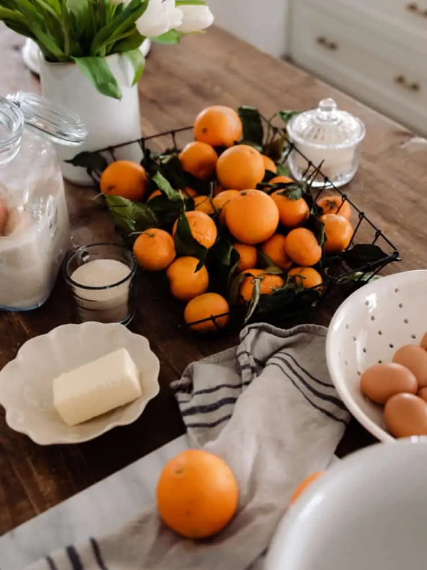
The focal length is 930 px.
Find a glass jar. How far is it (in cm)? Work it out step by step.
Pixel: (325, 144)
Opposite edges: (319, 186), (331, 100)
Span in pixels = √((331 - 319)² + (186 - 100)²) = 87 px
Actual span ≈ 12.0 cm
Distance = focal length · actual span / span in pixels = 930 · 12.0 / 87 = 128.3 cm
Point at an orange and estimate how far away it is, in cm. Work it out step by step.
Pixel: (197, 493)
Opposite edges: (194, 449), (199, 538)
Span in pixels = √((199 - 194)² + (538 - 449)²) = 89 px
Actual span ≈ 8.2 cm
Distance = focal length · actual span / span in pixels = 930 · 8.2 / 89 = 85.7 cm
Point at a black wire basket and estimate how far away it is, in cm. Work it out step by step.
Pixel: (293, 297)
Opposite edges: (81, 153), (364, 283)
Span in pixels = √((364 - 81)² + (283 - 153)²) = 311 px
Actual span ≈ 37.7 cm
Distance = focal length · actual span / span in pixels = 930 · 37.7 / 311 = 112.7 cm
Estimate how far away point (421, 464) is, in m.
0.749
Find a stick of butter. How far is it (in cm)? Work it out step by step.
Pixel: (97, 387)
Opposite edges: (55, 407), (137, 369)
Span in pixels = √((137 - 55)² + (407 - 369)²) = 90 px
Actual span ≈ 9.2 cm
Distance = focal length · actual span / span in pixels = 930 · 9.2 / 90 = 95.1 cm
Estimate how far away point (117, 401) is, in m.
0.946
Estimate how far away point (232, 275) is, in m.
1.071
